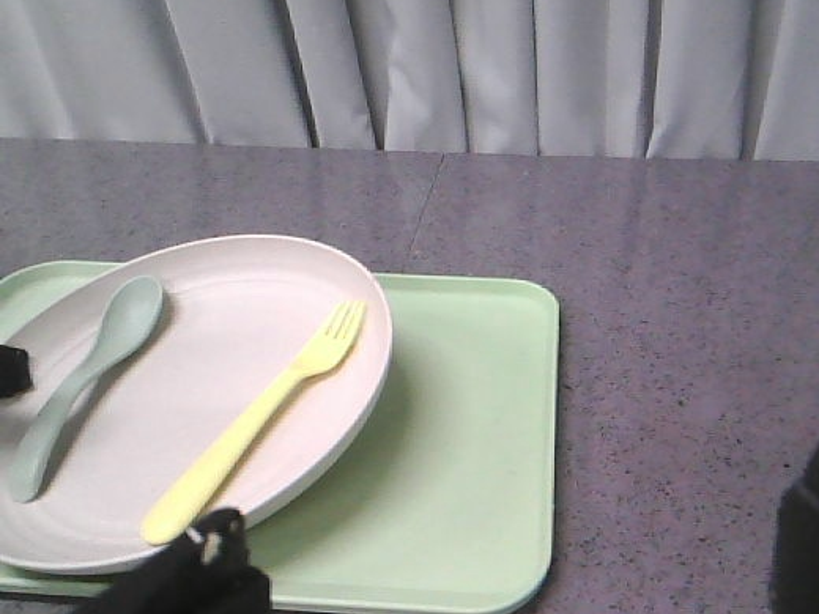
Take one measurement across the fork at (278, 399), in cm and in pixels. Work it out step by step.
Physical size ≈ 18.3 cm
Edge pixels: (148, 540), (364, 307)
Size in the image = √((364 − 148)² + (540 − 307)²) = 318 px
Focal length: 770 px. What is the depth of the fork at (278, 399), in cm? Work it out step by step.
Depth = focal length × physical size ÷ size in the image = 770 × 18.3 ÷ 318 = 44.3 cm
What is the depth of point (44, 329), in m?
0.47
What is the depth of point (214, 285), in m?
0.51
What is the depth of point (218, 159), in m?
0.74
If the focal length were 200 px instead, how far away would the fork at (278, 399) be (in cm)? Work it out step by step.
Depth = focal length × physical size ÷ size in the image = 200 × 18.3 ÷ 318 = 11.5 cm
